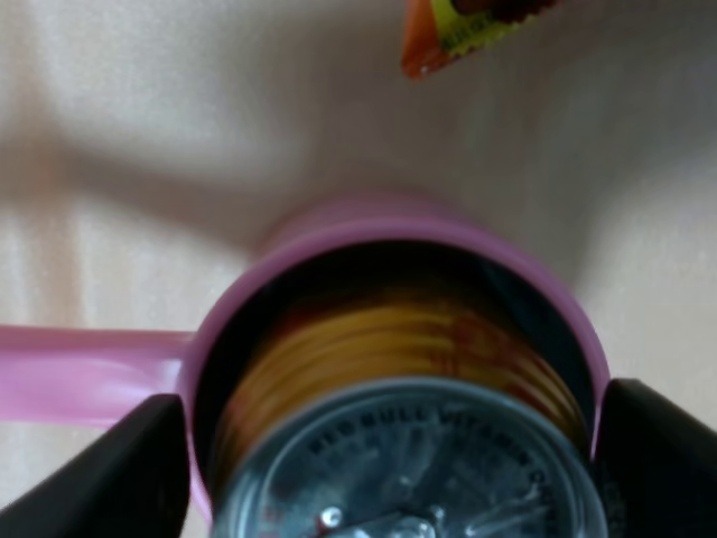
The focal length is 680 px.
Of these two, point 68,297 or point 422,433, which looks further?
point 68,297

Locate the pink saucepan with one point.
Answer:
(370, 224)

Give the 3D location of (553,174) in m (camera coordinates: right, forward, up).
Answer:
(0.050, 0.176, 0.024)

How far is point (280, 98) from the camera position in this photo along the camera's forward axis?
6.68 inches

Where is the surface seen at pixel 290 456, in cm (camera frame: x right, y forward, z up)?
(-1.0, 9.7, -2.7)

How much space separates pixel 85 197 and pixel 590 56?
132 mm

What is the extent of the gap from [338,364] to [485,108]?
96 mm

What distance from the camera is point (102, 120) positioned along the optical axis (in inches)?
6.74

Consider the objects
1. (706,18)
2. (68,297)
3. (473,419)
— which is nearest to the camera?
(473,419)

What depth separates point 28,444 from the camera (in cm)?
20.0

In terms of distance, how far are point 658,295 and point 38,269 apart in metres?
0.167

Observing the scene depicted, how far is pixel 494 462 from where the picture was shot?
3.84 inches

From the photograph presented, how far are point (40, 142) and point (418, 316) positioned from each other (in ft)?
0.384

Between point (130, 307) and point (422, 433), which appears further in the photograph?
point (130, 307)

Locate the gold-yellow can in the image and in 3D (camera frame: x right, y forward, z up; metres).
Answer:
(392,359), at (0.005, 0.099, -0.014)

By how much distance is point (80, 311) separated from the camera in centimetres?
18.8

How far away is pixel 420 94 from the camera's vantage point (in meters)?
0.170

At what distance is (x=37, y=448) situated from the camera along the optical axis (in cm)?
20.1

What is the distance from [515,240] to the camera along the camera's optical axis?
181 mm
